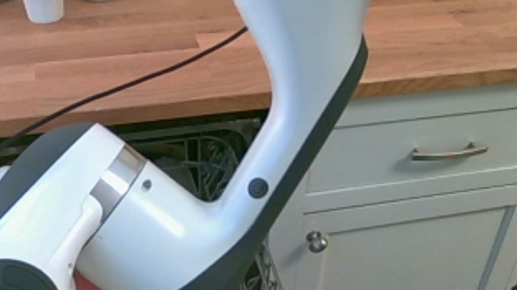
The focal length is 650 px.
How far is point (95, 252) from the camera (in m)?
0.45
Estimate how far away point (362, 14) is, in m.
0.39
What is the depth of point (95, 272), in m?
0.46
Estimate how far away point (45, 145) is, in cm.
44.5
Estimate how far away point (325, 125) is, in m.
0.42
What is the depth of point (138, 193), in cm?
44.9
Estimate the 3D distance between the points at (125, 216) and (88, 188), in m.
0.03
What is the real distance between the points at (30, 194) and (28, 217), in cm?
2.1
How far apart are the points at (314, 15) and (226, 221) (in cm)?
15.2
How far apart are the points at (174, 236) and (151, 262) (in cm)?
2.4
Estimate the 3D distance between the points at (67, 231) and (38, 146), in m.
0.07
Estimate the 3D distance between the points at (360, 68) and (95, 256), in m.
0.21
